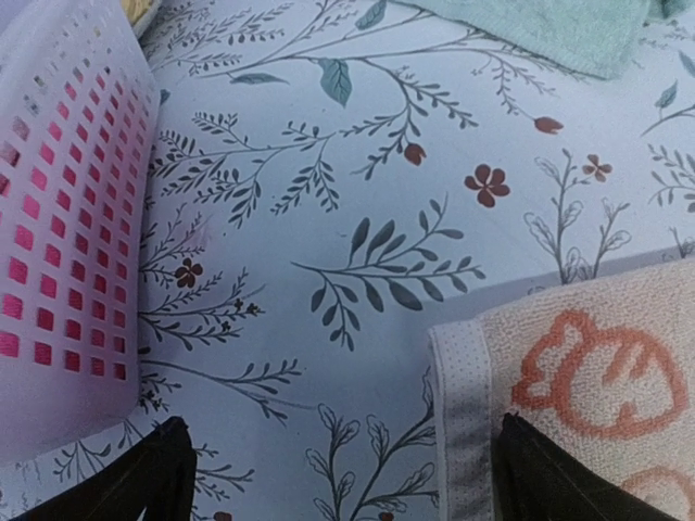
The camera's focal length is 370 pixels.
### Camera distance of the basket at [78, 98], in cm?
10.9cm

### what depth is the green towel at [584, 35] at
Measure in cm.
12.7cm

### State the distance between the gripper fingertips and the cloth at [590, 358]. Measure in cm.
7.6cm

### need the TCP aimed at the green towel at [584, 35], camera frame up or down?
up

